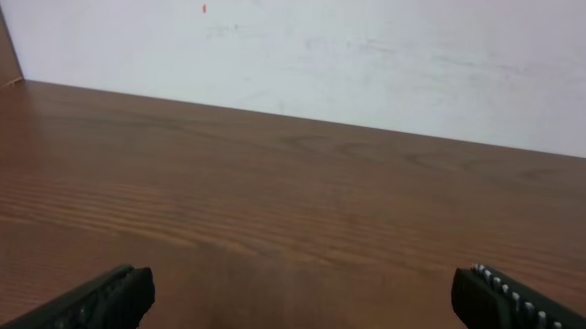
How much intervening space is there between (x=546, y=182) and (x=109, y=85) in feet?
2.556

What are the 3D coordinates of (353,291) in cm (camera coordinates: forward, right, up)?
(29.6, 5.6, -11.6)

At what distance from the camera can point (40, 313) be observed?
0.064m

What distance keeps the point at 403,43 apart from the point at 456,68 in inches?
4.11

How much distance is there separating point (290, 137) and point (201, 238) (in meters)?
0.261

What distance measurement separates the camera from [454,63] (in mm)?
543

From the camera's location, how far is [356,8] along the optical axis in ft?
1.697

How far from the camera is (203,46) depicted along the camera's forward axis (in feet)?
1.867

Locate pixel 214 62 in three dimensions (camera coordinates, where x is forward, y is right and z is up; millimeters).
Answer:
(581, -136, 179)

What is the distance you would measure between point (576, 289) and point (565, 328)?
0.368 m

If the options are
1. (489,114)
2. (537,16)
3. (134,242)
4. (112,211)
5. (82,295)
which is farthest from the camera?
(489,114)

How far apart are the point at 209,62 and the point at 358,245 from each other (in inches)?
16.39

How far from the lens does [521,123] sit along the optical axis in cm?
58.3

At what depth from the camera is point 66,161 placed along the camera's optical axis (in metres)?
0.425

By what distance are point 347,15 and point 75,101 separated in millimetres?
488

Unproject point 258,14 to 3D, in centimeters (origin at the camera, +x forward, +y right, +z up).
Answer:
(53.5, -5.6, 24.4)

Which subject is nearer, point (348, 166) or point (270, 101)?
point (348, 166)

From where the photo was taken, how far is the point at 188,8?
1.774ft

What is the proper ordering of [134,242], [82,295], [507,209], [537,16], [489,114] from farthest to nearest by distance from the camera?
[489,114] → [537,16] → [507,209] → [134,242] → [82,295]

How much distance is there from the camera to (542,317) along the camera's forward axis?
0.064 meters

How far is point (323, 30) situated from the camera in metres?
0.538

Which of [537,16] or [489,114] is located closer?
[537,16]

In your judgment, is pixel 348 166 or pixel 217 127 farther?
pixel 217 127
